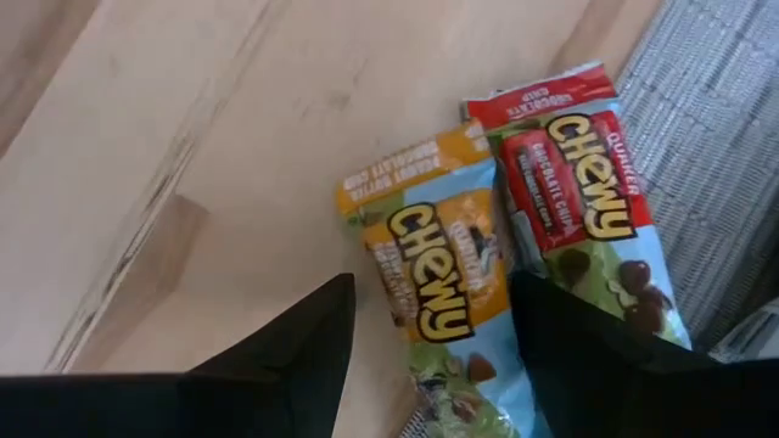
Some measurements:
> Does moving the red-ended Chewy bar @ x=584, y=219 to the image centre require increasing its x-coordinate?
no
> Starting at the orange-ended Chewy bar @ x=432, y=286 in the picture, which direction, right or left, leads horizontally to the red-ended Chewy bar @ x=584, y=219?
right
